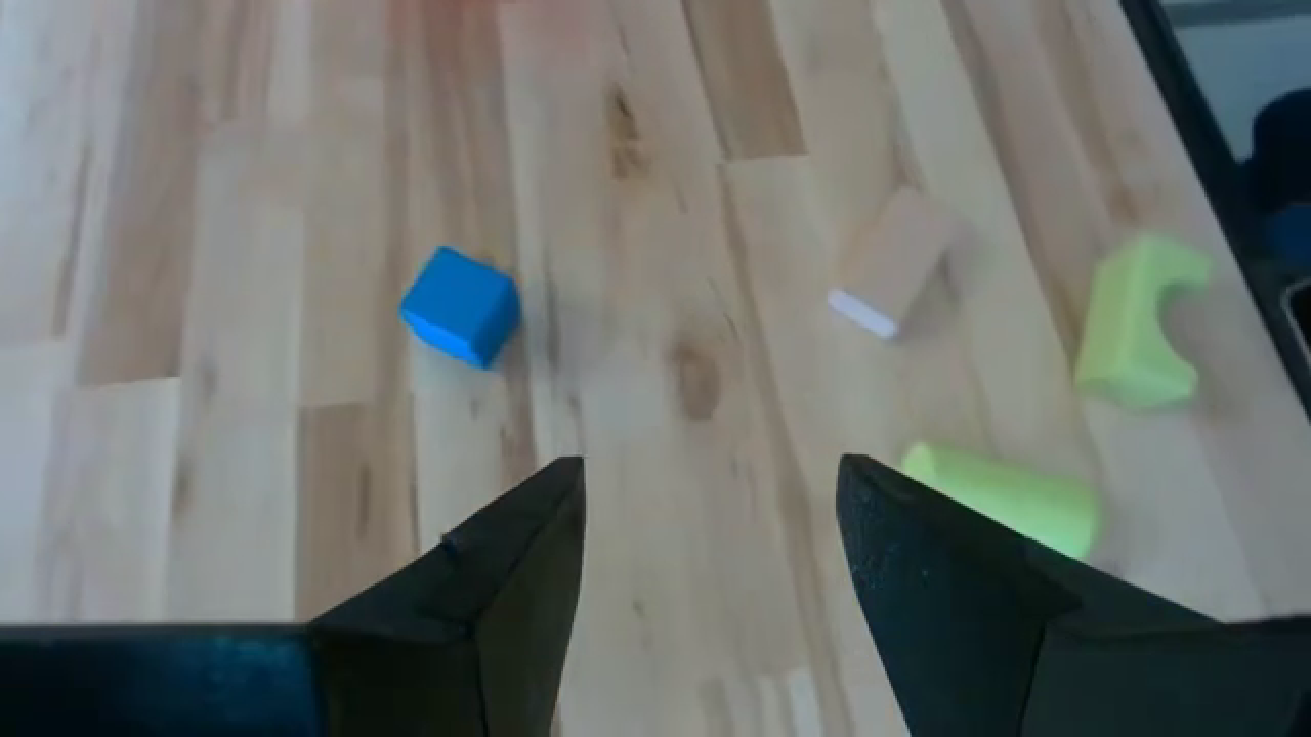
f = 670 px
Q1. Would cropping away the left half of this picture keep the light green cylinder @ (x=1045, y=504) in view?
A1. Yes.

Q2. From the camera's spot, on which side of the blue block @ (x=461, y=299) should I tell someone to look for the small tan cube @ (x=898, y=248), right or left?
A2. Right.

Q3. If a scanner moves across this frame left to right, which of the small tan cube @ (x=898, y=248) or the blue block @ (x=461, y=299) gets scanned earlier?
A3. The blue block.

